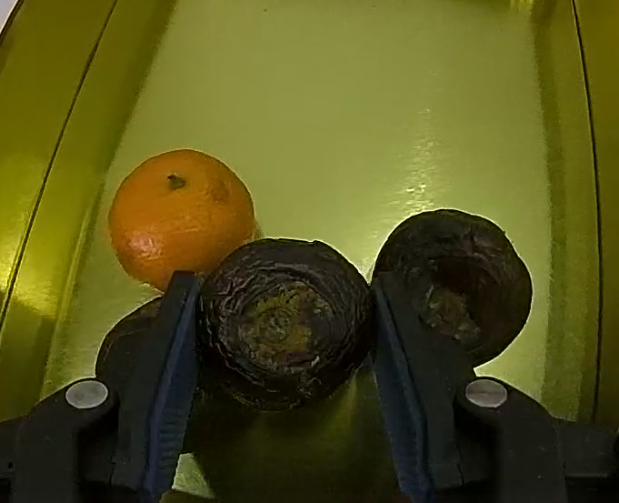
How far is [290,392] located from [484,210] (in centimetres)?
8.4

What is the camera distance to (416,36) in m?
0.180

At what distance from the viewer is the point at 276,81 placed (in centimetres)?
17.6

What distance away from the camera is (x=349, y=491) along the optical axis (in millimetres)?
139

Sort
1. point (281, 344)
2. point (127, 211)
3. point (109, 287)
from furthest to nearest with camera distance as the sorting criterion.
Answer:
1. point (109, 287)
2. point (127, 211)
3. point (281, 344)

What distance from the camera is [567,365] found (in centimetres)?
14.7

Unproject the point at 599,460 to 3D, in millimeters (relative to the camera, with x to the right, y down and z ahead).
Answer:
(43, 34, 73)

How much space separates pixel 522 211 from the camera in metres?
0.161

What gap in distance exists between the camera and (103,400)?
81 millimetres

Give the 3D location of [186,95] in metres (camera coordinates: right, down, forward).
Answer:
(-0.040, -0.050, 0.175)

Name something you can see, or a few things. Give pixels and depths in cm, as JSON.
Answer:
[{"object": "dark wrinkled fruit", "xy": [287, 323], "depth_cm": 11.1}, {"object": "mandarin", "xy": [183, 214], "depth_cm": 13.2}]

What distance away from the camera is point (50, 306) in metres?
0.155

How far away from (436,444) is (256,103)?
127mm

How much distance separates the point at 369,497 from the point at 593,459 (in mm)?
77

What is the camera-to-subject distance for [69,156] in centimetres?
16.8

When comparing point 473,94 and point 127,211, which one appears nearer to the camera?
point 127,211

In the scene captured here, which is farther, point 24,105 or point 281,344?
point 24,105

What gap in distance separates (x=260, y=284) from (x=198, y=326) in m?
0.016
